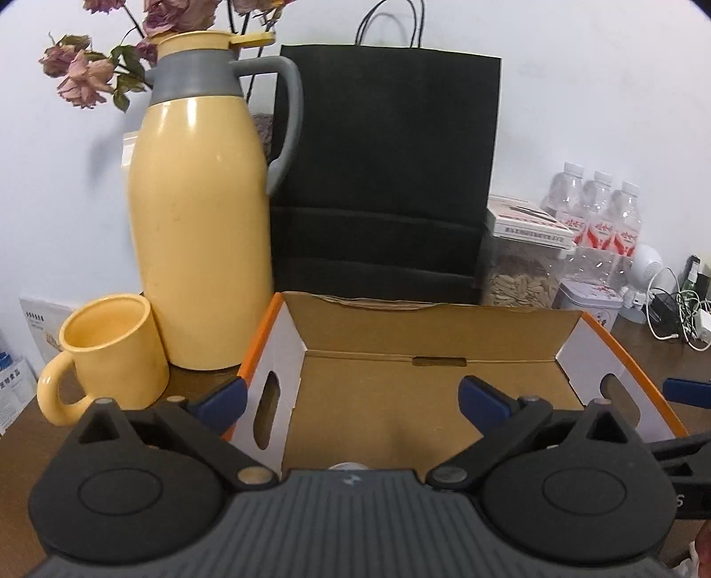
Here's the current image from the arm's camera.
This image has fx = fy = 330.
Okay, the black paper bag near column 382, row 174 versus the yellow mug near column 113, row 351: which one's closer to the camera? The yellow mug.
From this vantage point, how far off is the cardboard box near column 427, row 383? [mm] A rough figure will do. 301 millimetres.
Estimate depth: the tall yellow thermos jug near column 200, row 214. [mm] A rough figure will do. 236 millimetres.
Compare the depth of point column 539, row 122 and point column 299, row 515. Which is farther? Point column 539, row 122.
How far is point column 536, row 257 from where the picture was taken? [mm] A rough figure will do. 344 millimetres.
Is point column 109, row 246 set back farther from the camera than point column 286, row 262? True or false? True.
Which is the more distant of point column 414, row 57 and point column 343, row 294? Point column 343, row 294.
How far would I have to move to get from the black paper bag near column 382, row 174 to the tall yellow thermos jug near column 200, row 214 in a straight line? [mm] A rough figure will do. 202 millimetres.
